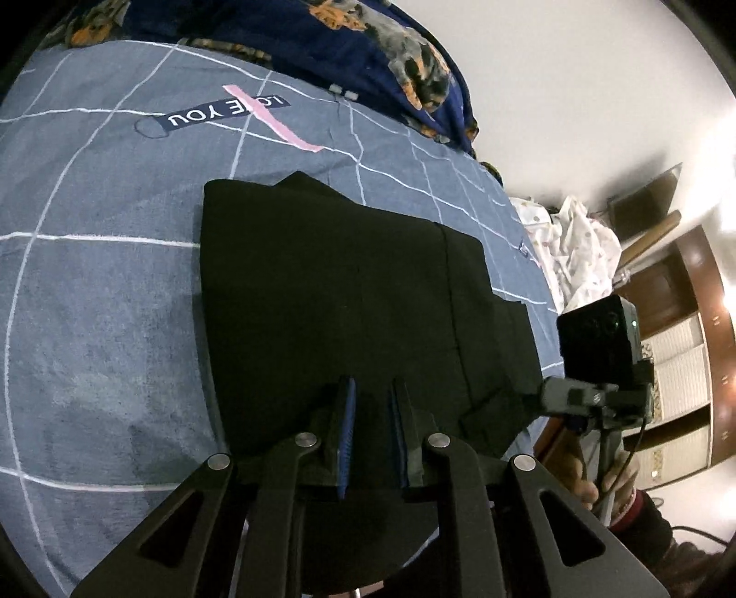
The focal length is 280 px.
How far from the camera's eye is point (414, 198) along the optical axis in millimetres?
311

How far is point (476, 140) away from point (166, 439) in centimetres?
89.6

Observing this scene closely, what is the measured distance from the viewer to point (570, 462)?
17.0cm

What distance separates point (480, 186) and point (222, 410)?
609 millimetres

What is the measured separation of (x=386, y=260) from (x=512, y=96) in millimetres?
716

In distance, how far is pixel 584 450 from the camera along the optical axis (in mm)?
159

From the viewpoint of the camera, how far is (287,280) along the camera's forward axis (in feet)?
0.489

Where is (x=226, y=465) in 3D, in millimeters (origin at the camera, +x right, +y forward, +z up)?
(-39, 62, -42)

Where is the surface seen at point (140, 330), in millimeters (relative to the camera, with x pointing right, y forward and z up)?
(-110, 103, -9)

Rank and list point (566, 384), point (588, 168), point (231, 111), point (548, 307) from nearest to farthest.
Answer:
point (566, 384), point (231, 111), point (548, 307), point (588, 168)

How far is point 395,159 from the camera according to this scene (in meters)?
0.323

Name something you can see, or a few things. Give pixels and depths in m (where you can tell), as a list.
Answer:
- blue-grey checked bedsheet (100, 298)
- white patterned cloth (575, 249): 0.927 m
- dark blue floral blanket (368, 46)

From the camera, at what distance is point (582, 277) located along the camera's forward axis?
88.2 cm

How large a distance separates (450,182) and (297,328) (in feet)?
1.268

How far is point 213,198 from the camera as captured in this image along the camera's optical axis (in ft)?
0.466

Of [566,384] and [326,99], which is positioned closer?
[566,384]

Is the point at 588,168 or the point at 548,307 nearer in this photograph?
the point at 548,307

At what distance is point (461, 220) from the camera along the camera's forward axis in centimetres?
38.0
